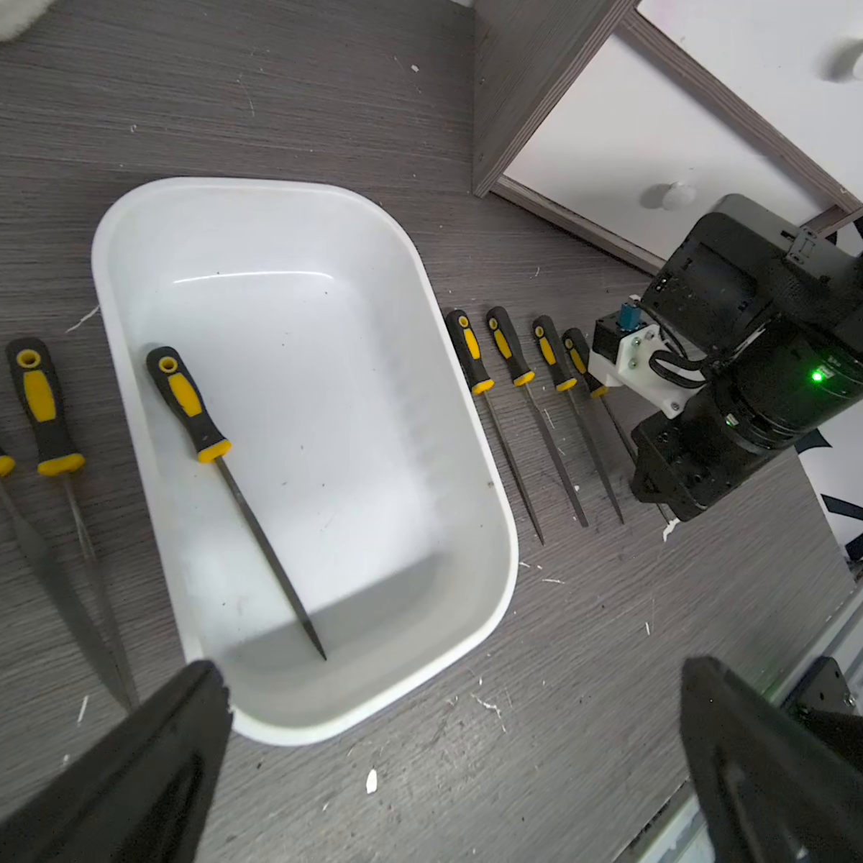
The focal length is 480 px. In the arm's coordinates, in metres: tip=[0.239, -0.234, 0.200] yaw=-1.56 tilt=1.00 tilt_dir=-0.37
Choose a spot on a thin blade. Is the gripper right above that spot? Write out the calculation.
Thin blade: at (270, 555)
Going straight down, the gripper lands at: (265, 666)
Gap right in the image: about -0.004 m
Gap up in the image: about 0.049 m
Image right, in the arm's axes = (cos(yaw), sin(yaw)) = (cos(-1.56), sin(-1.56)) = (0.011, -1.000)
Image up, in the arm's axes = (-sin(yaw), cos(yaw)) = (1.000, 0.011)
Move = gap right * image right + gap up * image up = -0.004 * (0.011, -1.000) + 0.049 * (1.000, 0.011) = (0.049, 0.005) m
New position = tip + move = (0.239, -0.234) + (0.049, 0.005) = (0.288, -0.229) m
Distance to move = sqrt(0.049^2 + 0.005^2) = 0.049 m
Lined up (within 0.02 m)? 0.049 >= 0.02, so no
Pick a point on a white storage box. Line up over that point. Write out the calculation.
White storage box: at (270, 277)
Going straight down, the gripper lands at: (265, 666)
Gap right in the image: about -0.028 m
Gap up in the image: about 0.207 m
Image right, in the arm's axes = (cos(yaw), sin(yaw)) = (cos(-1.56), sin(-1.56)) = (0.011, -1.000)
Image up, in the arm's axes = (-sin(yaw), cos(yaw)) = (1.000, 0.011)
Move = gap right * image right + gap up * image up = -0.028 * (0.011, -1.000) + 0.207 * (1.000, 0.011) = (0.207, 0.030) m
New position = tip + move = (0.239, -0.234) + (0.207, 0.030) = (0.446, -0.204) m
Distance to move = sqrt(0.207^2 + 0.030^2) = 0.209 m
Already lined up (within 0.02 m)? 0.209 >= 0.02, so no
